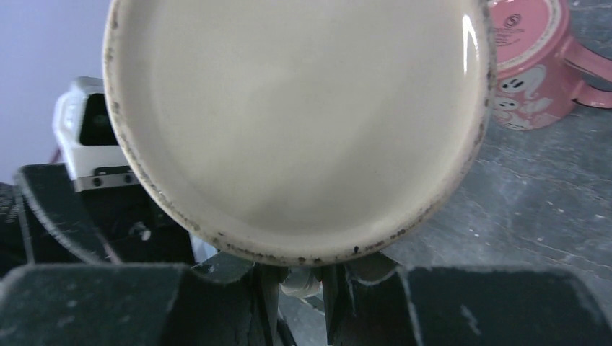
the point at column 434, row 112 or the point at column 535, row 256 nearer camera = the point at column 434, row 112
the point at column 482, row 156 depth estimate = 35.5 cm
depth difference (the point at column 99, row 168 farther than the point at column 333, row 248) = 13.3 cm
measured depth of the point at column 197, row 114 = 8.0 cm
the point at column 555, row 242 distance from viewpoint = 28.7 cm
